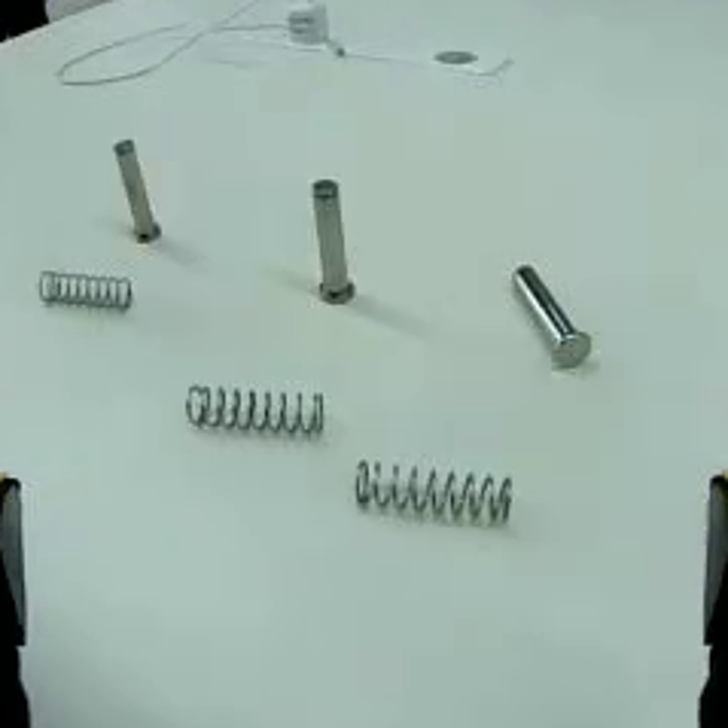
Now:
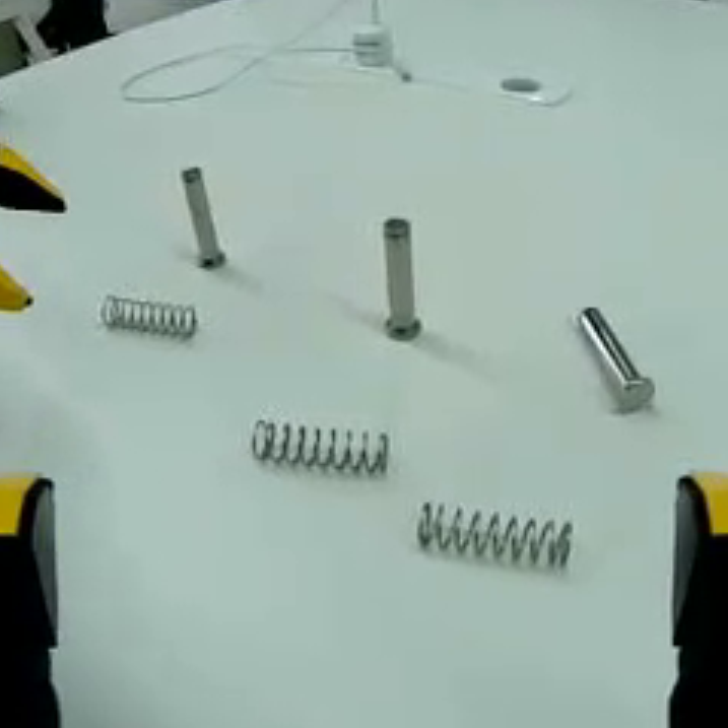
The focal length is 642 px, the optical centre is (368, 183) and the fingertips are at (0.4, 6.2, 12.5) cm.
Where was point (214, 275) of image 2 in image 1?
[151, 249]
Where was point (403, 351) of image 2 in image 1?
[338, 315]
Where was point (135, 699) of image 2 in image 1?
[85, 671]
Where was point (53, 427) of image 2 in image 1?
out of view
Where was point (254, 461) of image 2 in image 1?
[190, 427]
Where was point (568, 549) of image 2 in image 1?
[509, 504]
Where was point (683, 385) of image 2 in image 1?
[621, 340]
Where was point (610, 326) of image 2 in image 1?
[545, 284]
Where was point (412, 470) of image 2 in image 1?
[348, 430]
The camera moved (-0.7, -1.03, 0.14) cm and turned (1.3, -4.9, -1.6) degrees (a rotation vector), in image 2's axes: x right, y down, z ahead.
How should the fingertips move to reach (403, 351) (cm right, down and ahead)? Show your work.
Match in image 1: (338, 315)
Lens distortion: too large to triangulate
Depth ≈ 28.4 cm
Right of the camera ≈ 1.6 cm
Down from the camera ≈ 7.6 cm
From the fingertips = (right, down, depth) − fingertips = (1.6, 7.6, 28.4) − (0.4, 6.2, 12.5) = (1.2, 1.4, 15.9) cm
Between the fingers? no
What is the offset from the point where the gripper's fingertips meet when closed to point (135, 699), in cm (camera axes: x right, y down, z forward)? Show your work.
Match in image 1: (85, 671)
Lens distortion: too large to triangulate
Depth ≈ 13.8 cm
Right of the camera ≈ -7.1 cm
Down from the camera ≈ 15.6 cm
From the fingertips = (right, down, depth) − fingertips = (-7.1, 15.6, 13.8) − (0.4, 6.2, 12.5) = (-7.5, 9.4, 1.3) cm
Between the fingers? no
